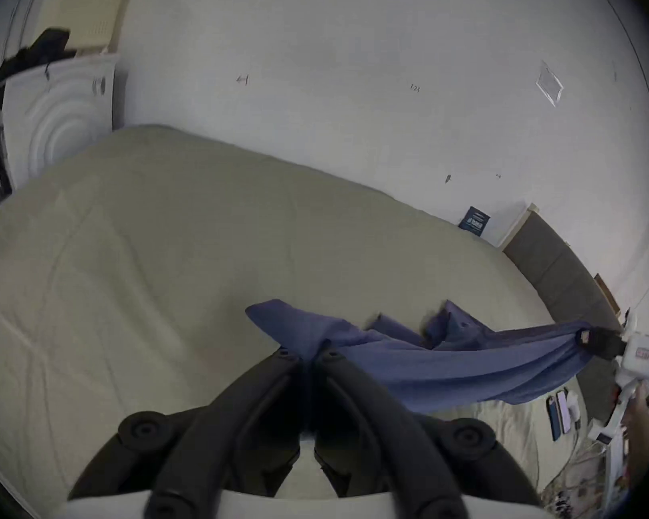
**Question:** Which is closer to where the photo was taken from, the surface at (409, 222) or the surface at (404, 257)? Tell me briefly.
**Answer:** The surface at (404, 257), it seems.

**Question:** What depth would a depth sensor at the camera report for the surface at (419, 99)? Tell me briefly.
**Answer:** Close to 27.4 inches.

**Question:** What is the depth value of the surface at (220, 294)? Tell me briefly.
**Answer:** The depth is 12.0 inches.

